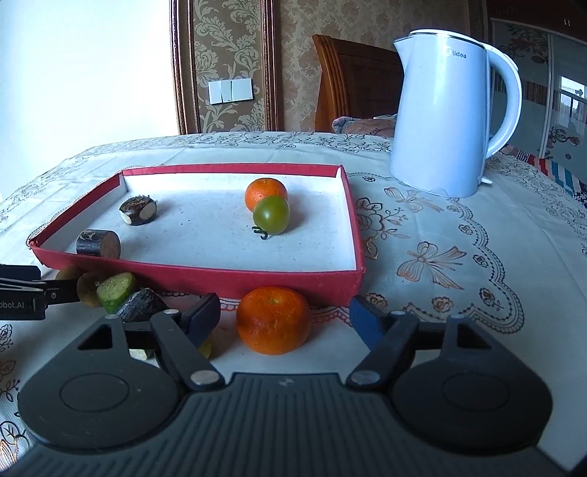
which way does the kettle need to move to get to the green fruit at (272, 212)? left or right?
=> Left
Would the robot find the orange at (274, 320) too wide for its fingers, which open to 7 cm?
=> No
Which way across the photo must the orange at (274, 320) be dragged so that it reaches the kettle? Answer right or left.
=> Right
In image coordinates, must the green fruit at (272, 212) move up or down to reach the orange at (274, 320)?
=> Down
Would the robot find the green fruit at (272, 212) too wide for its fingers, which open to 8 cm?
=> No
Judging by the image, which way, down or up, should the orange at (274, 320) go to reach the kettle?
=> Up
